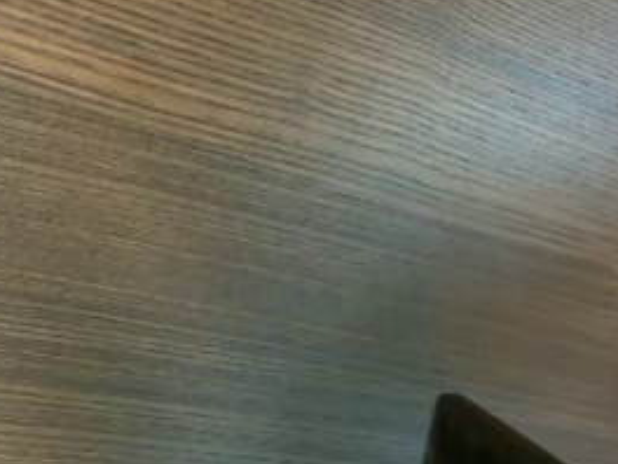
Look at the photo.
Of the point at (513, 62) and the point at (104, 174), the one farther from the camera is the point at (513, 62).
Between the point at (284, 270) and the point at (612, 94), the one more in the foreground is the point at (284, 270).
The distance from the camera to the point at (551, 5) is 0.26 meters.
The distance between the lens and the point at (586, 116) is 0.29 meters.
By my estimate, the point at (541, 310) is 0.30 meters from the camera.
Measured point to point, the point at (104, 174) and the point at (541, 310) are 0.17 meters apart.
